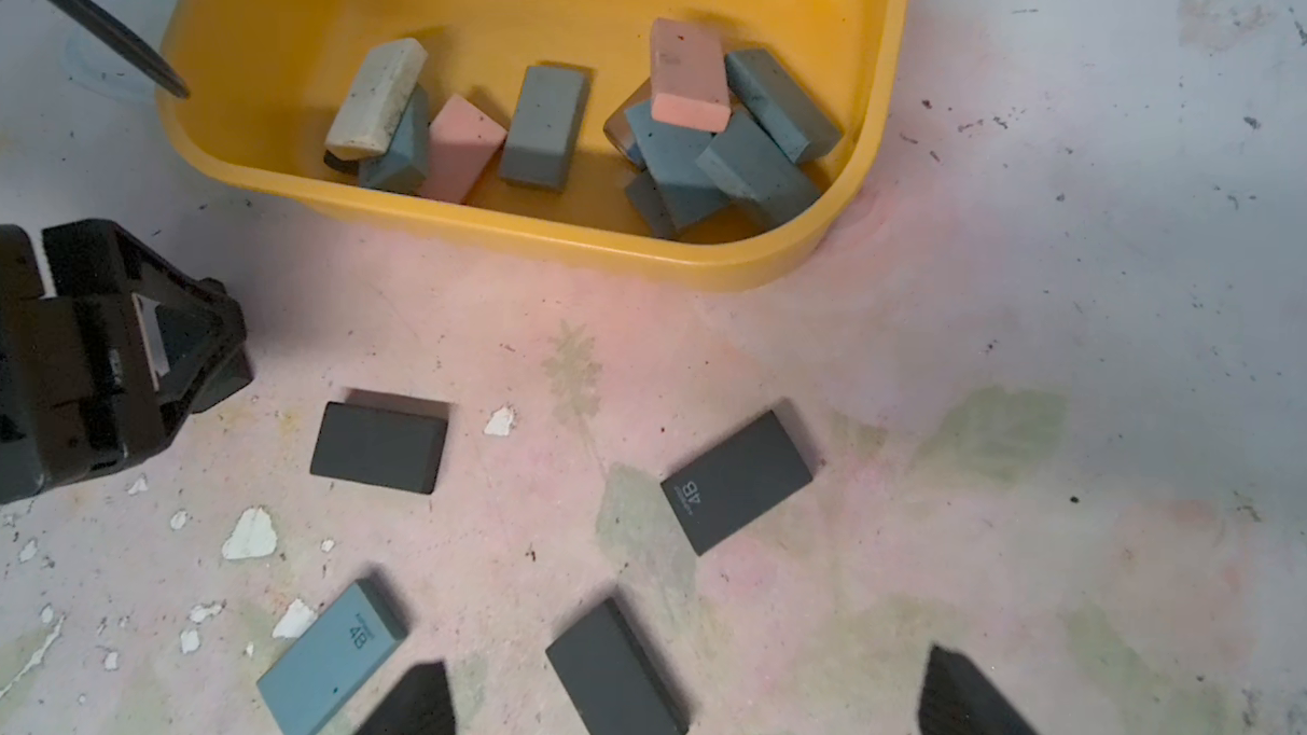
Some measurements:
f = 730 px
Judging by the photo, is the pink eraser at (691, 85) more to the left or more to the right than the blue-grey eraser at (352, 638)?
right
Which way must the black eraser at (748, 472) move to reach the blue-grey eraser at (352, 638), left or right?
left
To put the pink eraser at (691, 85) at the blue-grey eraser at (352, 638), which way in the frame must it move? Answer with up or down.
down
